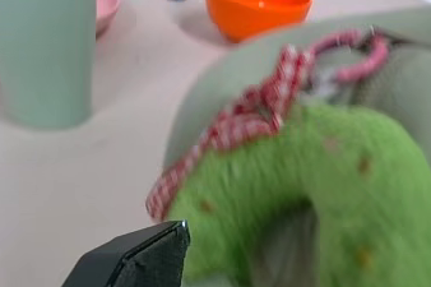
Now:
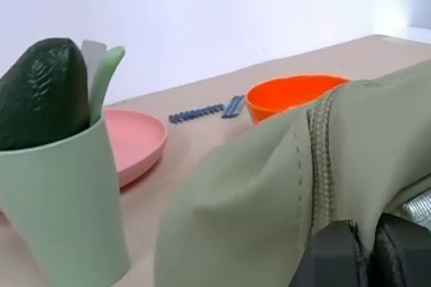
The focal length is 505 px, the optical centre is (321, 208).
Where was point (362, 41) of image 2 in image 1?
out of view
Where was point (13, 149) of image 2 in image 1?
out of view
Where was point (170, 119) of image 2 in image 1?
out of view
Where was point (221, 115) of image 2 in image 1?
out of view
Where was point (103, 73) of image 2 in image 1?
out of view
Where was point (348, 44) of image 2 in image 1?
out of view
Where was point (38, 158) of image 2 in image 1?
out of view
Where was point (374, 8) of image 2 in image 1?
out of view
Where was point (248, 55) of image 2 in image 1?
out of view
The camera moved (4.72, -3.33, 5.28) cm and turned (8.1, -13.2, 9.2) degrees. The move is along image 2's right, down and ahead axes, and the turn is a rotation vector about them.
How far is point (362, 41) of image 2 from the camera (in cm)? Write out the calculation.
In image 1: out of view, so can't triangulate
Depth ~ 89.5 cm
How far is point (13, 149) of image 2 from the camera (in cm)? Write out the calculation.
In image 1: out of view, so can't triangulate
Depth ~ 27.2 cm
